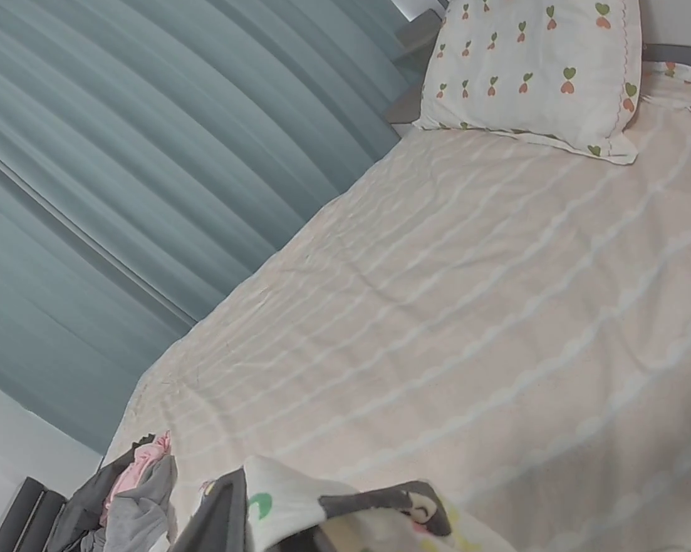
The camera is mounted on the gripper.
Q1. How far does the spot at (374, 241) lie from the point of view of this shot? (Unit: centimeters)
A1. 73.1

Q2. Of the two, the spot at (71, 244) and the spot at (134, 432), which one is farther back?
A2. spot at (71, 244)

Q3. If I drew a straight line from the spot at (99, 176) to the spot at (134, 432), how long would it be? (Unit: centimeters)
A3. 111.3

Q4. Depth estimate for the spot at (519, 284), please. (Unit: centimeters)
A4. 40.4

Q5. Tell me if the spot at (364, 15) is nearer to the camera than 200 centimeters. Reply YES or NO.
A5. YES.

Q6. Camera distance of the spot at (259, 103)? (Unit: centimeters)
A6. 121.1

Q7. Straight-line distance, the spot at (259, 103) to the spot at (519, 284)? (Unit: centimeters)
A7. 120.2

